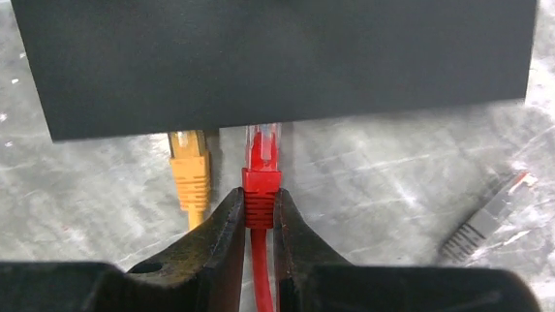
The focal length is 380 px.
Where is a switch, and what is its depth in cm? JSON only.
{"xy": [265, 18], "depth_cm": 12.0}
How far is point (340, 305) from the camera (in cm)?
3.2
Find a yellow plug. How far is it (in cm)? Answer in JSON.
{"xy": [190, 168], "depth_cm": 13.8}
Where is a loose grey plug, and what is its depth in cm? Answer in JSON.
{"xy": [484, 215], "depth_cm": 14.1}
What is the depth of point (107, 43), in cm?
12.2
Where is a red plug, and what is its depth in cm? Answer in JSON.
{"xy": [264, 174], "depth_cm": 13.7}
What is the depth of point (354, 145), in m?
0.15
